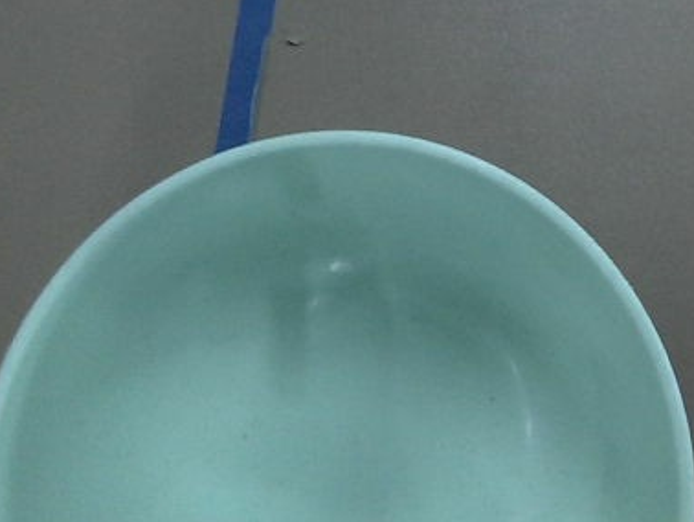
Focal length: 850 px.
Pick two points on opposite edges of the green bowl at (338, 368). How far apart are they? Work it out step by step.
Real size ≈ 12.6 cm
Opposite edges: (2, 365), (667, 365)
Size in pixels = 667 - 2 = 665 px
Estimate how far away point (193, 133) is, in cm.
22.3
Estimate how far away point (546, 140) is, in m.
0.223
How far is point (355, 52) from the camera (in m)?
0.228
